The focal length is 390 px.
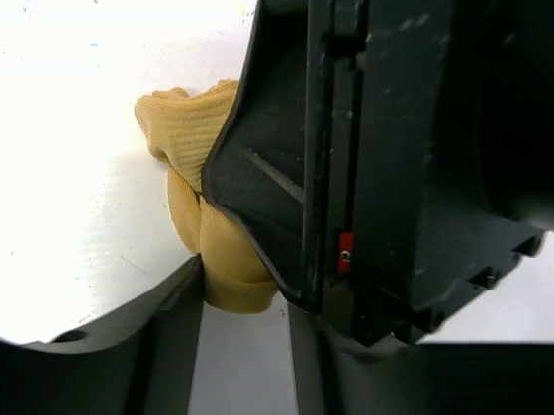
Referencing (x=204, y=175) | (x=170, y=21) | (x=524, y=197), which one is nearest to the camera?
(x=524, y=197)

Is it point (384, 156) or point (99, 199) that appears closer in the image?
point (384, 156)

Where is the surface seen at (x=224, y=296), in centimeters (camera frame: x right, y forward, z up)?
(-1.9, 13.8, -3.2)

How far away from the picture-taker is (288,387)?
169 mm

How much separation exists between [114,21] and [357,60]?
0.132 metres

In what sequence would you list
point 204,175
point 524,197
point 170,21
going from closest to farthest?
point 524,197 < point 204,175 < point 170,21

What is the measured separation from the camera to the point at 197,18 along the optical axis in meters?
0.164

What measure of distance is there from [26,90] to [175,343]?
0.111 m

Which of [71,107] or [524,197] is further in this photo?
[71,107]

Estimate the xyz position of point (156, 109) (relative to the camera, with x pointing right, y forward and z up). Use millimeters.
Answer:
(-42, 134, 34)

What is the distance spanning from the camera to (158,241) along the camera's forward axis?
153mm

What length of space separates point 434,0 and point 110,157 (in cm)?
13.4

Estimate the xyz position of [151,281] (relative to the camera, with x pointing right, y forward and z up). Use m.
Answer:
(-0.050, 0.151, -0.029)

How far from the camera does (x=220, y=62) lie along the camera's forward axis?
0.545 ft

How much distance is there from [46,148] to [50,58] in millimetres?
34

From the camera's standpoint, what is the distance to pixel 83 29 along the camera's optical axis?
0.484 ft

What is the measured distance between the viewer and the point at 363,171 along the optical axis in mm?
55

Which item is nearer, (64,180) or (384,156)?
(384,156)

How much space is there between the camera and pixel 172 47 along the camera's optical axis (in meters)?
0.159

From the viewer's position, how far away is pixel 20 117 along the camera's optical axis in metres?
0.138

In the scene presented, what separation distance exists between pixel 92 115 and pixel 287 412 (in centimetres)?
14.9

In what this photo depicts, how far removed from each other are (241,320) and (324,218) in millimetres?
106

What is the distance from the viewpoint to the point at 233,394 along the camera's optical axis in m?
0.161
